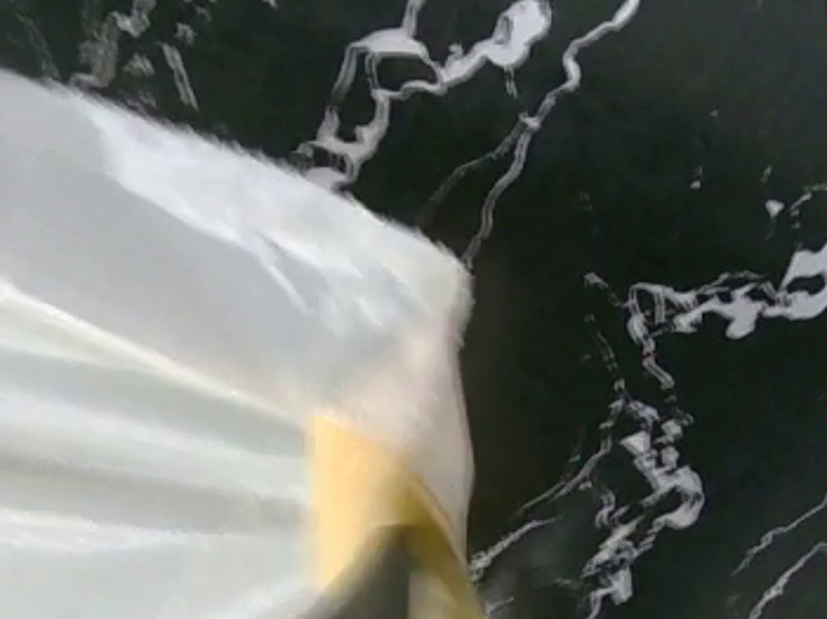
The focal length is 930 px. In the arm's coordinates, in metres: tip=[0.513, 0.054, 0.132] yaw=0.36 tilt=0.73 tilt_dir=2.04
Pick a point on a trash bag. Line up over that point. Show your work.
Trash bag: pixel (76, 394)
Going straight down, the gripper lands at: (500, 452)
Offset right in the picture ≈ -0.123 m
Offset up in the picture ≈ 0.017 m
Picture right, in the arm's axes = (cos(yaw), sin(yaw)) = (cos(0.36), sin(0.36)) = (0.936, 0.352)
Picture up, in the arm's axes = (-sin(yaw), cos(yaw)) = (-0.352, 0.936)
Move = offset right × picture right + offset up × picture up = -0.123 × (0.936, 0.352) + 0.017 × (-0.352, 0.936) = (-0.121, -0.027) m
New position = tip + move = (0.513, 0.054) + (-0.121, -0.027) = (0.392, 0.027) m
Distance to move = √((-0.121)² + (-0.027)²) = 0.124 m
Lined up before moving (within 0.02 m)? 0.124 ≥ 0.02, so no
